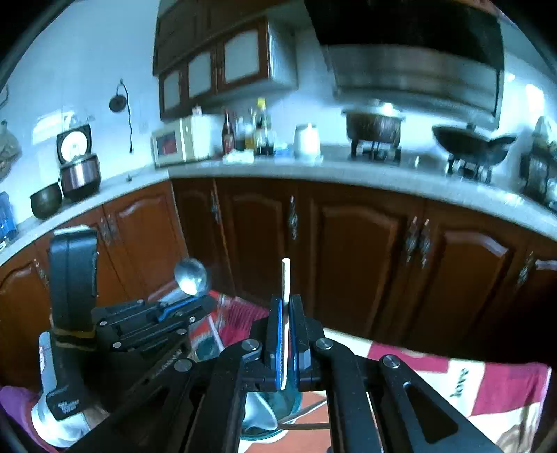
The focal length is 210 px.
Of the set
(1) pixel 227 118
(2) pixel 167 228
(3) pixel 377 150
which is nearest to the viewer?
(3) pixel 377 150

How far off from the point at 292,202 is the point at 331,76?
723 mm

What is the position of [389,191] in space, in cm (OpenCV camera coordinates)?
(29.9, -15.5, 52.5)

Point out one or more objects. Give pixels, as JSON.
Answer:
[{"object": "pale chopstick", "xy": [285, 279]}, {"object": "dark bowl", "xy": [46, 204]}, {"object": "rice cooker", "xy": [78, 167]}, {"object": "spoon", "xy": [190, 277]}]

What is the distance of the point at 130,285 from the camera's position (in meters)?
0.981

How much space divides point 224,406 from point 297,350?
0.116 ft

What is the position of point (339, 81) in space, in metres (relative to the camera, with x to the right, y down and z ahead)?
(0.295, -0.823, 0.802)

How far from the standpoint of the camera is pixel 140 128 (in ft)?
3.846

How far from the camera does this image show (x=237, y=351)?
73 mm

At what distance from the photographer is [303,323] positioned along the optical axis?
0.293 ft

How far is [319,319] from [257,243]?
1.400 ft

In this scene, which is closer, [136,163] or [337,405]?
[337,405]

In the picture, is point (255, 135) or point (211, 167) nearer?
point (211, 167)

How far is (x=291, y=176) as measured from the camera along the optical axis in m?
0.653

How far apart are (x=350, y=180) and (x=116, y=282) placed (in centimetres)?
118.6

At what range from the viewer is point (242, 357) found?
2.77 inches

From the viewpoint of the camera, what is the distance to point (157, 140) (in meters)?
1.231

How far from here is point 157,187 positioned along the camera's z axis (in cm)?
99.4
